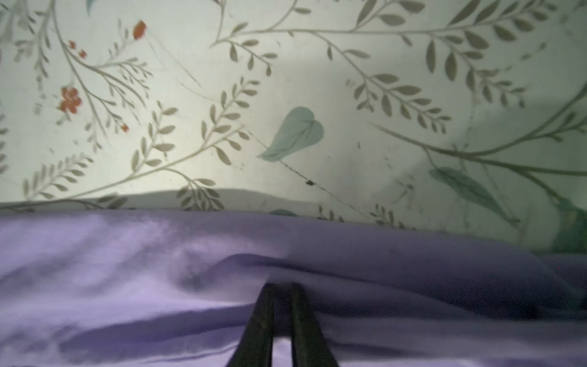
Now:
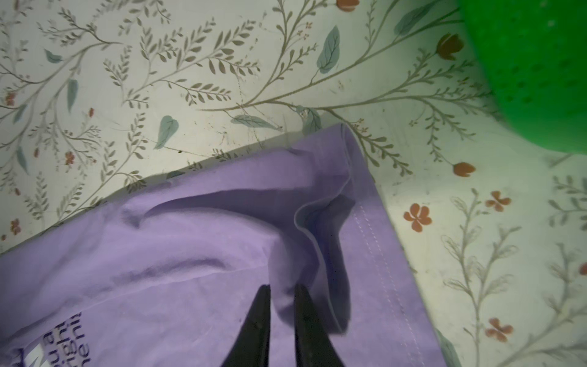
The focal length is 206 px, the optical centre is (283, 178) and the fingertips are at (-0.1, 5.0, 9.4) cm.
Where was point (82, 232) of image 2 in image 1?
[76, 247]
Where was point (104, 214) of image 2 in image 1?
[140, 240]
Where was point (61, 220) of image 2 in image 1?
[30, 205]
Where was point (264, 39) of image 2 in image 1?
[558, 52]
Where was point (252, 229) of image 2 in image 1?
out of view
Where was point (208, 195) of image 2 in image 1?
[355, 281]
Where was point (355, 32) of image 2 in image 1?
out of view
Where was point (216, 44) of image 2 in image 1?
[459, 15]
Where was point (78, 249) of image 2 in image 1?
[60, 273]
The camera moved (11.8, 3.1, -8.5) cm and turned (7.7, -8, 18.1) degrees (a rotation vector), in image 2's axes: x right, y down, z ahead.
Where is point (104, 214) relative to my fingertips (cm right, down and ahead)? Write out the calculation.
Same point in image 1: (140, 240)
Lens distortion: small
Corrected for the turn = (140, 240) rotated by (-7.7, 8, -18.1) degrees = (201, 302)
Shift in x = 201 − 104 = 97 px
Pixels from centre = 201 − 283 = -82 px
Depth = (focal length × move right − pixels from centre × move ahead) ÷ shift = (206 × 11.8 − (-82) × (-8.5)) ÷ 97 = (2430.8 − 697) ÷ 97 = 1733.8 ÷ 97 = 17.9 cm
Right of the camera ≈ -15.6 cm
Down from the camera ≈ 2.9 cm
From the fingertips = (right, down, depth) − fingertips = (-15.6, 2.9, 17.9) − (-0.1, 5.0, 9.4) = (-15.5, -2.1, 8.5) cm
Would the fingertips close on that exact spot? no
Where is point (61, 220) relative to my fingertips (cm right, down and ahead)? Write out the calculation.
Same point in image 1: (30, 205)
Lens distortion: small
Corrected for the turn = (30, 205) rotated by (-7.7, 8, -18.1) degrees = (104, 294)
Shift in y = 294 − 220 = 74 px
Pixels from centre = 294 − 178 = 116 px
Depth = (focal length × move down − pixels from centre × move ahead) ÷ shift = (206 × 3.1 − 116 × (-8.5)) ÷ 74 = (638.6 − (-986)) ÷ 74 = 1624.6 ÷ 74 = 22.0 cm
Right of the camera ≈ -23.7 cm
Down from the camera ≈ 4.2 cm
From the fingertips = (right, down, depth) − fingertips = (-23.7, 4.2, 22.0) − (-0.1, 5.0, 9.4) = (-23.6, -0.8, 12.6) cm
Would the fingertips close on that exact spot? no
